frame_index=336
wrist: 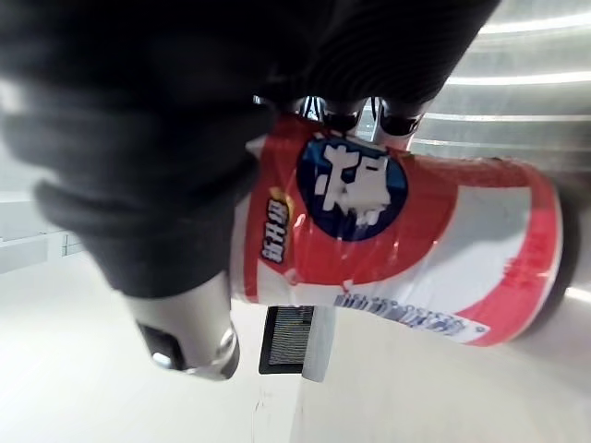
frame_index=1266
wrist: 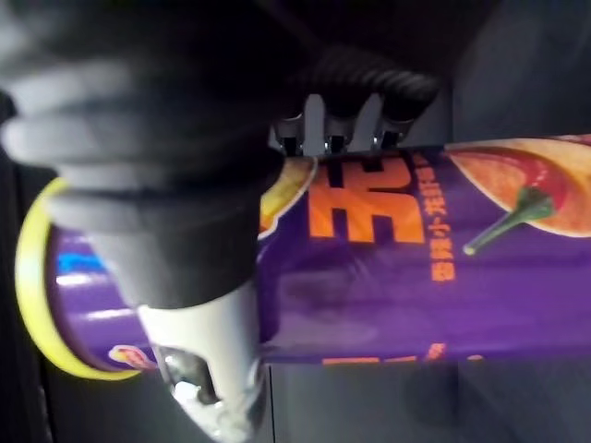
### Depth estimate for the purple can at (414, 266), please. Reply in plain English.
Depth: 7.7cm.

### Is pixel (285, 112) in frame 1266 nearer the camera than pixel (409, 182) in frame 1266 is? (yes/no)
Yes

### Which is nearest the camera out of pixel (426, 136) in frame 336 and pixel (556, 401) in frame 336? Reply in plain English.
Pixel (556, 401) in frame 336, I think.

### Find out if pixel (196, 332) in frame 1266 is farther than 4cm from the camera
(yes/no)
Yes

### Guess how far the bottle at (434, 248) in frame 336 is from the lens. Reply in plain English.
That's 8.2cm.

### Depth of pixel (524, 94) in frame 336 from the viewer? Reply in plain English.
Its depth is about 12.2cm.

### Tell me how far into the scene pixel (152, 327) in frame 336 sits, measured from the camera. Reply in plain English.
Looks like 7.0cm.

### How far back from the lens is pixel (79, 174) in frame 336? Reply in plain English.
Its depth is about 4.8cm.

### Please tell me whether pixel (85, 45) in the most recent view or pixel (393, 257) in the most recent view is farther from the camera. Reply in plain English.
Pixel (393, 257) in the most recent view, I'd say.

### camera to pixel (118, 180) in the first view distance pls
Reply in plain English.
That's 4.8cm.

